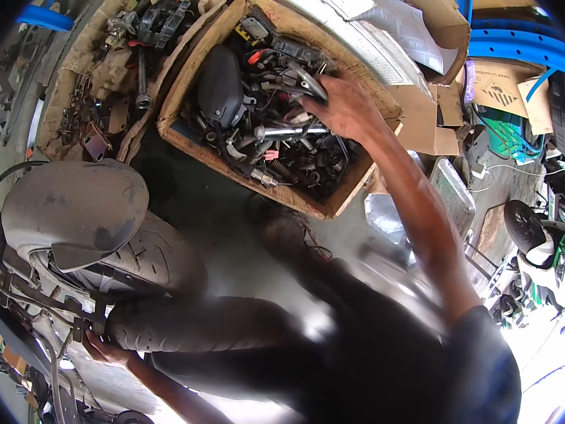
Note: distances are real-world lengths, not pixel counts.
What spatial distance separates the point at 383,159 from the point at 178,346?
1.288ft

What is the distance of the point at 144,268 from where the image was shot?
0.226 meters

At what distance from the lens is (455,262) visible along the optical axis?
0.221 metres

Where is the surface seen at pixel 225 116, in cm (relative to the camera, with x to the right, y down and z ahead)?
(-8.9, -14.9, 30.9)

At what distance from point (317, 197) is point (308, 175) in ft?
0.160

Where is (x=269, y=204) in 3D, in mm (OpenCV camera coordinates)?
(-29, -16, 485)

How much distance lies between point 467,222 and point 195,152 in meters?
0.958

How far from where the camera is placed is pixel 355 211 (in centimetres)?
55.2

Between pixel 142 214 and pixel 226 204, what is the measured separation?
0.266m

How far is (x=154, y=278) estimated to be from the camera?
24.2cm

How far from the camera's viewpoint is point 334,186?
1.412ft

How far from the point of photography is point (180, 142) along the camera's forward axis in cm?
29.9

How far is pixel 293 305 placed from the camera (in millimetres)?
774

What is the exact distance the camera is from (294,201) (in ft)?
1.284

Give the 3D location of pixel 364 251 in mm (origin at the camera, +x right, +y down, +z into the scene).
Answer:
(257, 123, 635)

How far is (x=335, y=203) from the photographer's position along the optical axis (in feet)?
1.349

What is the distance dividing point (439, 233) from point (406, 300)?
664 millimetres
